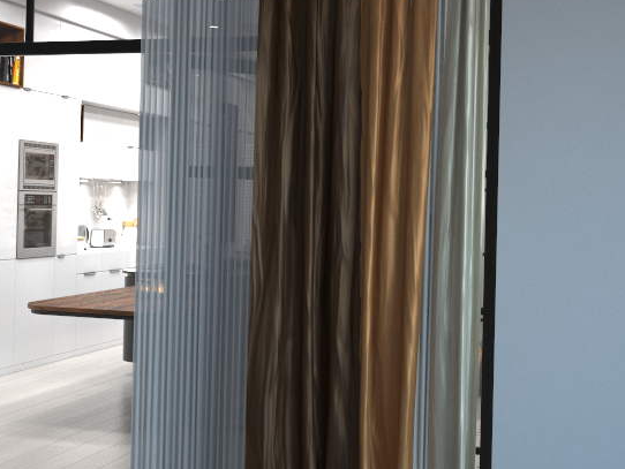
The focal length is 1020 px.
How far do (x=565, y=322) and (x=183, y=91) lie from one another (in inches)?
64.7

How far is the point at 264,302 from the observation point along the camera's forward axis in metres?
3.65

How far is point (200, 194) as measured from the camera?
3.87 metres

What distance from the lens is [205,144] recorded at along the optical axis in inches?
152

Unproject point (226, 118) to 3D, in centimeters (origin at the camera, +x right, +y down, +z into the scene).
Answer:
(-32, -44, 383)

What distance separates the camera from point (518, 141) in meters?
3.56

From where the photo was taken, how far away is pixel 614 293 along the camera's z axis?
3.48 metres

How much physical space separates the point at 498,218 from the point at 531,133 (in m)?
0.32

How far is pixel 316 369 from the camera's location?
12.2 ft

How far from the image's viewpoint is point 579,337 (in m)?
3.51

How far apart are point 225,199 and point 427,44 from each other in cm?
95

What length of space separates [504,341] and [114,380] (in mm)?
5346

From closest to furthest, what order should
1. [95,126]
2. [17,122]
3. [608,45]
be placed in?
[608,45] < [17,122] < [95,126]

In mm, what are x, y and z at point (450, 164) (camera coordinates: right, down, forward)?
(480, -245, 3545)

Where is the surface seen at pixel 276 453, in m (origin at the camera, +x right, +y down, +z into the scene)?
(-0.13, 0.77, 3.64)

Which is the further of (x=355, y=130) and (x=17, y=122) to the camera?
(x=17, y=122)

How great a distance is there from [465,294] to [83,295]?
4.32 m

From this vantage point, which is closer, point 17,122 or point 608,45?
point 608,45

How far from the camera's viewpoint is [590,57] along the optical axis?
11.4ft

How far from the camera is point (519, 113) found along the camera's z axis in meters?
3.55

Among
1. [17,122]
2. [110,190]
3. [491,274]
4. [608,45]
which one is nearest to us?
[608,45]

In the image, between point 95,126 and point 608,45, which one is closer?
point 608,45

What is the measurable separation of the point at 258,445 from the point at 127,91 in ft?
23.8
